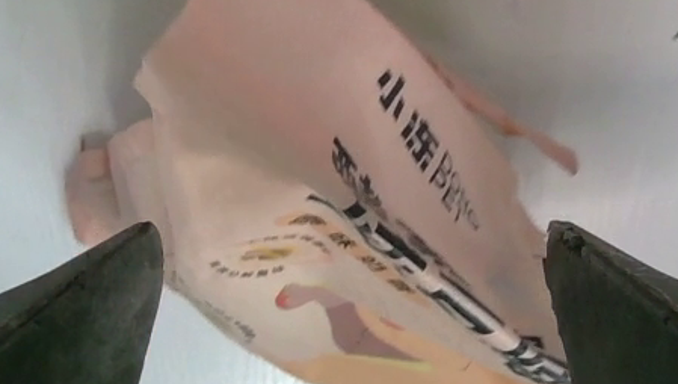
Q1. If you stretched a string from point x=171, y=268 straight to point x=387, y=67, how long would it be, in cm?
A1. Approx. 9.4 centimetres

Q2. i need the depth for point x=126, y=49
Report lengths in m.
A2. Approx. 0.278 metres

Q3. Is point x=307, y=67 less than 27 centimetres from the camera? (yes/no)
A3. Yes

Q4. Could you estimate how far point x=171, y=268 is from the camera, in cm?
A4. Approx. 21.0 centimetres

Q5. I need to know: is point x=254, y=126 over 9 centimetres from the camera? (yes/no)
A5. Yes

